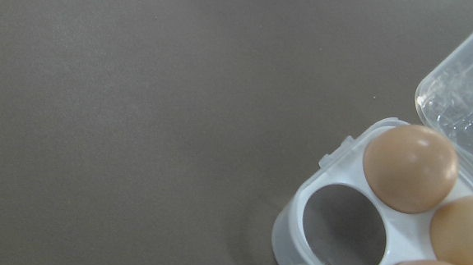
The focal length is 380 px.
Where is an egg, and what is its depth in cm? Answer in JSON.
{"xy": [410, 162], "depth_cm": 17.0}
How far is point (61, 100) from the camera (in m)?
0.197
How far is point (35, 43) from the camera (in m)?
0.209
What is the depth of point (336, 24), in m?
0.292
